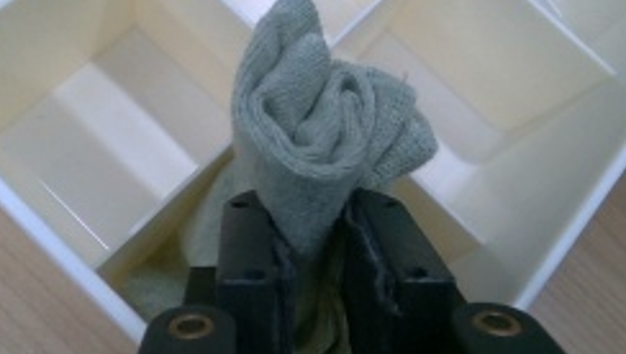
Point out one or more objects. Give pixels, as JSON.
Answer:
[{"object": "rolled grey sock", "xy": [321, 134]}]

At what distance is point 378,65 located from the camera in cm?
19.3

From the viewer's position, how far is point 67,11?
5.46 inches

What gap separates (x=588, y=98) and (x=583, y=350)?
83mm

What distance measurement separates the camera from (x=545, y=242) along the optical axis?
0.105 metres

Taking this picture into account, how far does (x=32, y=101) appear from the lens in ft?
0.511

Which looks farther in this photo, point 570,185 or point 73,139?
point 73,139

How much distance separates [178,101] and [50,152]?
0.041 meters

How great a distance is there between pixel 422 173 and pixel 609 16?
87mm

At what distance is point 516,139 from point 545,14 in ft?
0.132

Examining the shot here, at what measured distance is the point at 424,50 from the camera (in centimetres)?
19.3

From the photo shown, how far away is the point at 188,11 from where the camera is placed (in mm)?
146

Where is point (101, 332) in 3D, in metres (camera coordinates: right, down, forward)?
(-0.059, 0.043, 0.148)

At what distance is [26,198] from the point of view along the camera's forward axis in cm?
15.1

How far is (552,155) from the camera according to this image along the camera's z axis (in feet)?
0.465

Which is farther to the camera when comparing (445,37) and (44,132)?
(445,37)

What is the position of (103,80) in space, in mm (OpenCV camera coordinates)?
(-64, -29, 166)

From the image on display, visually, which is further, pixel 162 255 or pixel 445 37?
pixel 445 37
